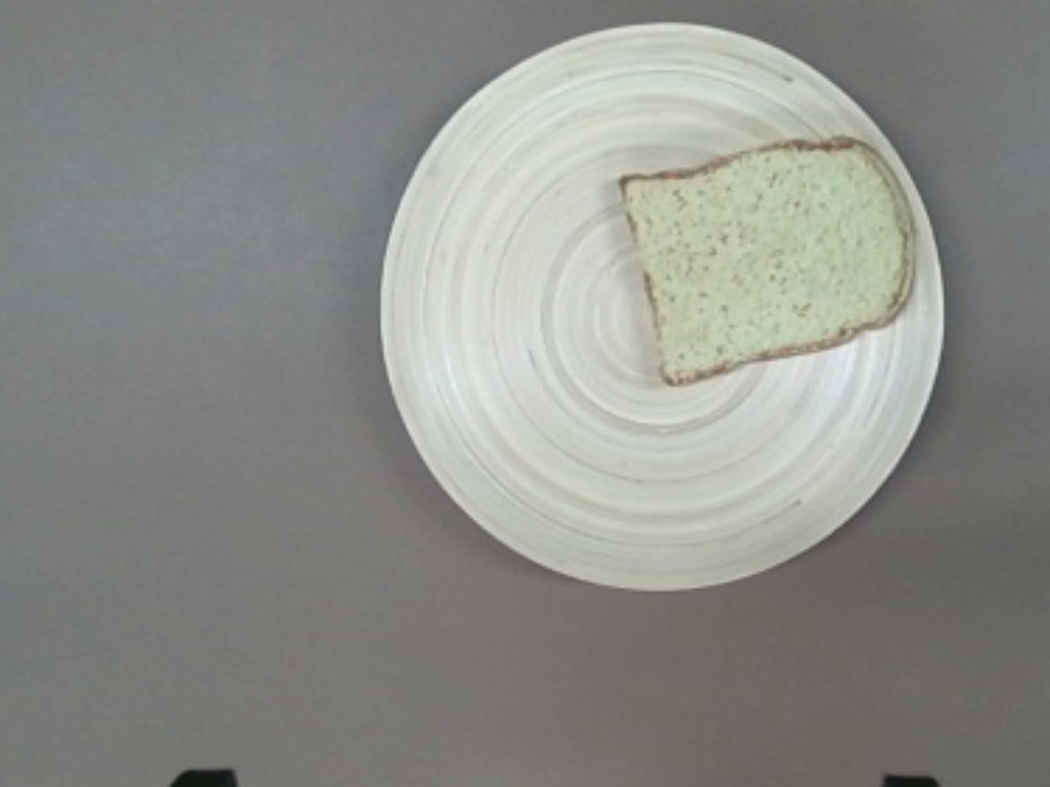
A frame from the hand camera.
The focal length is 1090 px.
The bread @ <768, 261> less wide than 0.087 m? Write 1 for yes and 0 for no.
0
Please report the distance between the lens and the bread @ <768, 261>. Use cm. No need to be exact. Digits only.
58
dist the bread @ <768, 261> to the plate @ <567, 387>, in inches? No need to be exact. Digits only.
5
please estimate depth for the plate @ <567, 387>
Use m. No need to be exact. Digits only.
0.62
